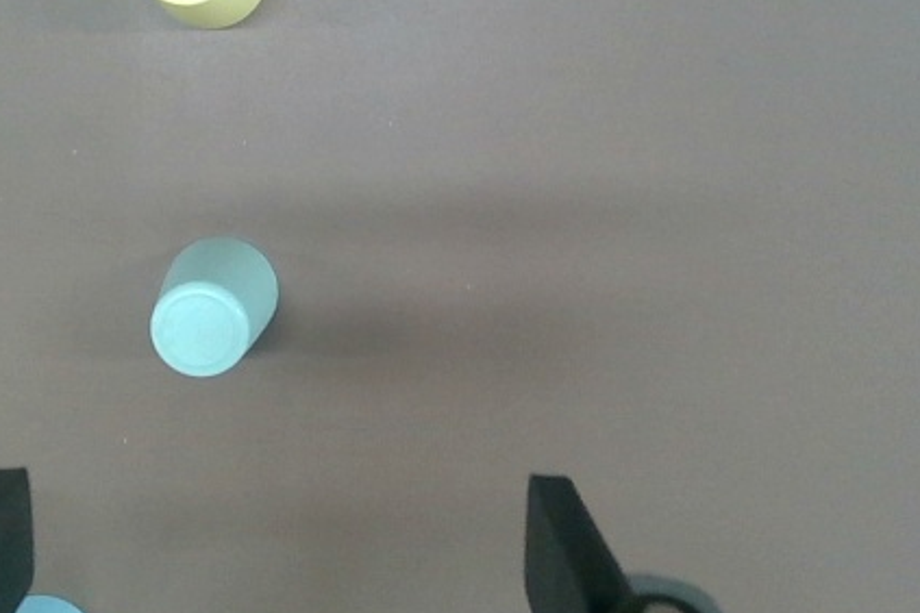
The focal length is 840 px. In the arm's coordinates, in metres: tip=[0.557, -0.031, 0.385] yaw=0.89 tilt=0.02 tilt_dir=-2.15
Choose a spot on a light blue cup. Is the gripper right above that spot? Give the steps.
Light blue cup: at (218, 298)
Going straight down, the gripper lands at: (334, 209)
Offset right in the image ~ -0.063 m
Offset up in the image ~ -0.038 m
Image right, in the arm's axes = (cos(yaw), sin(yaw)) = (cos(0.89), sin(0.89)) = (0.629, 0.777)
Image up, in the arm's axes = (-sin(yaw), cos(yaw)) = (-0.777, 0.629)
Move = offset right * image right + offset up * image up = -0.063 * (0.629, 0.777) + (-0.038) * (-0.777, 0.629) = (-0.010, -0.073) m
New position = tip + move = (0.557, -0.031) + (-0.010, -0.073) = (0.547, -0.104) m
Distance to move = sqrt((-0.010)**2 + (-0.073)**2) = 0.074 m
Lined up (within 0.02 m)? 0.074 >= 0.02, so no
